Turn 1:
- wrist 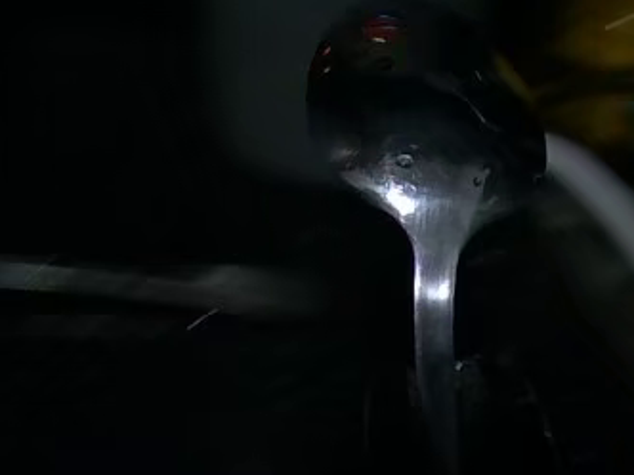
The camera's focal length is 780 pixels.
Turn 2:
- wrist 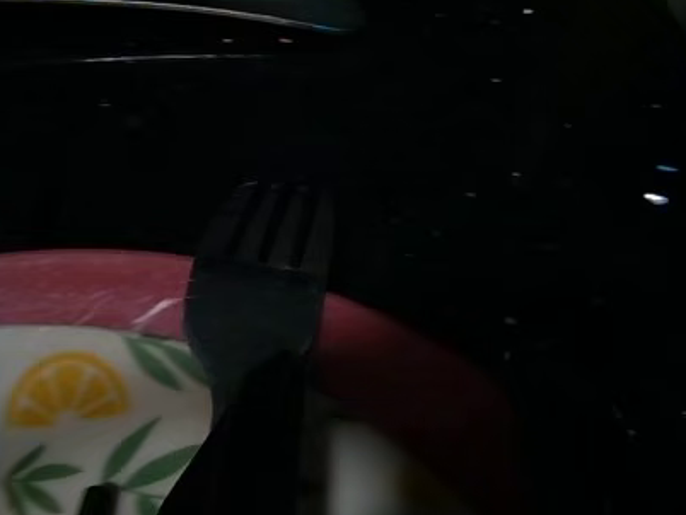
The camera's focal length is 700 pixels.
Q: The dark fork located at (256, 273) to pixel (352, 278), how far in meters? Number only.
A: 0.027
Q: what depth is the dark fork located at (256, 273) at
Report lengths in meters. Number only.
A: 0.129
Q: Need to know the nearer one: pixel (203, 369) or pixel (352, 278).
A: pixel (203, 369)
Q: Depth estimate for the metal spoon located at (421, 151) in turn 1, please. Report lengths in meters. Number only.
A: 0.117
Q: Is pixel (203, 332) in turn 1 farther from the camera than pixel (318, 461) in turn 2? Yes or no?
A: yes
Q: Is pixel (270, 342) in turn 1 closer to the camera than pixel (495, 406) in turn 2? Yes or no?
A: no
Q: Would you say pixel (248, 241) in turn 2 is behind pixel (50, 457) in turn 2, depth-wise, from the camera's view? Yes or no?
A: yes
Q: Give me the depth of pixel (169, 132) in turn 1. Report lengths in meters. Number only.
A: 0.321
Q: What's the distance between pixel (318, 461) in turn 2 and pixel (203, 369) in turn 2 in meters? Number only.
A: 0.026
